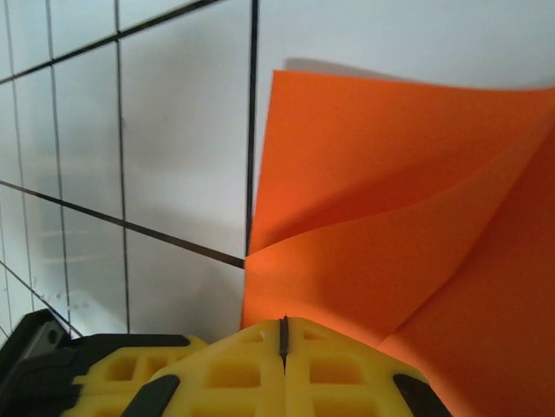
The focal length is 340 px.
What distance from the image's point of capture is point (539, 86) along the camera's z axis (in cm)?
7.0

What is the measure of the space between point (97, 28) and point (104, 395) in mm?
188

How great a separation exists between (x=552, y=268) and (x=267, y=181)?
8.1cm

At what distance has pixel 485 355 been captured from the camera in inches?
3.24

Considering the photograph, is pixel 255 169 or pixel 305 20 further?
pixel 255 169

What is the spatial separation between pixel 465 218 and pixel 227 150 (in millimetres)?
86

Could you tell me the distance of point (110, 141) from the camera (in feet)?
0.639

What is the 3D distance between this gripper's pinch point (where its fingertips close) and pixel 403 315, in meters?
0.033

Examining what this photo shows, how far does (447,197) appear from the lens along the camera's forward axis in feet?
0.273

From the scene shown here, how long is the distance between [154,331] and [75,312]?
0.393 feet

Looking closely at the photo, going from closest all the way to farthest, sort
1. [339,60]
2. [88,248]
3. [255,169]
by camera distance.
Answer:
[339,60]
[255,169]
[88,248]

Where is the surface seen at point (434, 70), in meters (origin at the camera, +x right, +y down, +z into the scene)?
(0.038, -0.034, 0.083)

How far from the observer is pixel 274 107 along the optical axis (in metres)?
0.114

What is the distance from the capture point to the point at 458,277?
0.084 meters

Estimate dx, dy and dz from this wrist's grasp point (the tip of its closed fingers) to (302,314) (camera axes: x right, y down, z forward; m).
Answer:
(0.006, 0.000, 0.022)

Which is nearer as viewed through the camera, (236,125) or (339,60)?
(339,60)

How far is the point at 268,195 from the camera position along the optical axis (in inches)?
4.71

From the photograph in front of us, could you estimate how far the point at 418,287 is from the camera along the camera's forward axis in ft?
0.297

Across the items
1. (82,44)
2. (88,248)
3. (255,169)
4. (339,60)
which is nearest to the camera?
(339,60)

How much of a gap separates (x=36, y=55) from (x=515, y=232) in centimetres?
32.3

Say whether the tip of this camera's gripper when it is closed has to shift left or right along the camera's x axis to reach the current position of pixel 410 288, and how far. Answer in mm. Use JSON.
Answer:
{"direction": "right", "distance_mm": 34}

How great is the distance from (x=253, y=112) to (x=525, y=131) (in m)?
0.081

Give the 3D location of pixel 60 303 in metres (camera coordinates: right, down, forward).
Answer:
(-0.182, 0.076, 0.284)

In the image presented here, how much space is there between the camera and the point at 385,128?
0.300 ft

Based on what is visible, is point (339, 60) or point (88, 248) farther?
point (88, 248)

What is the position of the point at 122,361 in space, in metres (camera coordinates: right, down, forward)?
(-0.057, 0.055, 0.125)

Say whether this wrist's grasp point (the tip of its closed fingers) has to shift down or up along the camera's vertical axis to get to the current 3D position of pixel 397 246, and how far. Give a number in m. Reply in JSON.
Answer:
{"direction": "up", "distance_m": 0.025}
